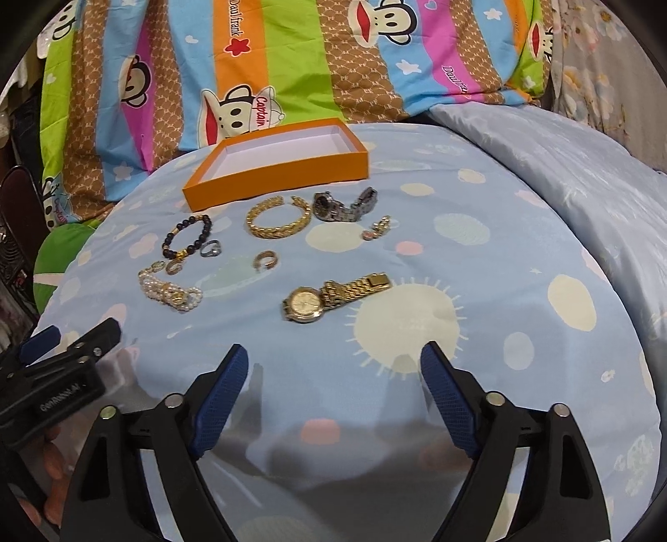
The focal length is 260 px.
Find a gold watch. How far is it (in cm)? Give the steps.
Position in the image: (304, 305)
Endpoints: (283, 309), (391, 285)
Apparent size = √((391 − 283)² + (309 − 285)²) = 111 px
True size ≈ 6.9 cm
Depth = focal length × true size ÷ apparent size = 260 × 6.9 ÷ 111 = 16.2 cm
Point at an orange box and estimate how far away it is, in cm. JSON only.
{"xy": [262, 156], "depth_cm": 35.1}
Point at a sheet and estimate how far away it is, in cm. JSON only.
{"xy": [334, 447], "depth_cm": 10.2}
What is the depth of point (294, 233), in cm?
21.0
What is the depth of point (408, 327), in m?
0.141
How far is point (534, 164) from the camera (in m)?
0.231
